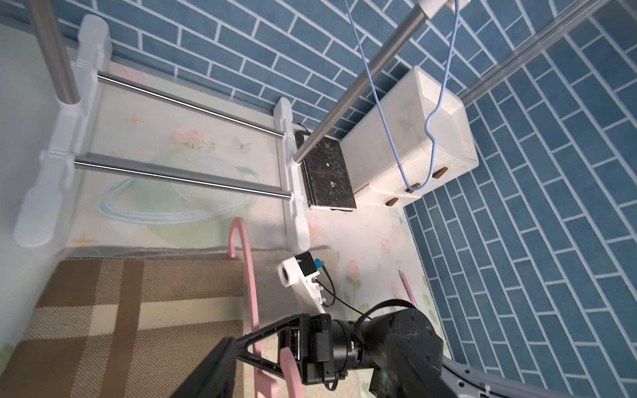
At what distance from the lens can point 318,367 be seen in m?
0.242

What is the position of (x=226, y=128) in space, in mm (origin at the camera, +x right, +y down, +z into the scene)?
(-192, -179, 503)

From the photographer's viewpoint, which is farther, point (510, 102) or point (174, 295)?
point (510, 102)

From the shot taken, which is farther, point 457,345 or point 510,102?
point 457,345

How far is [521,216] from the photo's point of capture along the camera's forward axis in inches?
23.30

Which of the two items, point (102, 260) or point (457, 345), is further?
point (457, 345)

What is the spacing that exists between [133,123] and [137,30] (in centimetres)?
16.5

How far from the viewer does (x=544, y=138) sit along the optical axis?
561 millimetres

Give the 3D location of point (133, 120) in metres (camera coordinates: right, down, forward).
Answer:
(-0.319, -0.156, 0.399)

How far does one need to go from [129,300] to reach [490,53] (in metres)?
0.913

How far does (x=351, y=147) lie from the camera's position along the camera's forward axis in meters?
0.657

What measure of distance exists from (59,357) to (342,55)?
0.662 m

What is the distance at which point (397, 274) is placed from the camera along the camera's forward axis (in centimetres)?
66.1

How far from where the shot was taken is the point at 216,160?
0.462 metres

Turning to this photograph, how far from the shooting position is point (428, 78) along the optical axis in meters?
0.534

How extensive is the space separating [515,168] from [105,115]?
3.067 ft

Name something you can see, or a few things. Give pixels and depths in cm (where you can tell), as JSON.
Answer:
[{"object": "pink hanger", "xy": [249, 275]}, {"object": "brown plaid scarf", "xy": [120, 310], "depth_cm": 28.3}]

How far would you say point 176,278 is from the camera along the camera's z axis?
0.330m
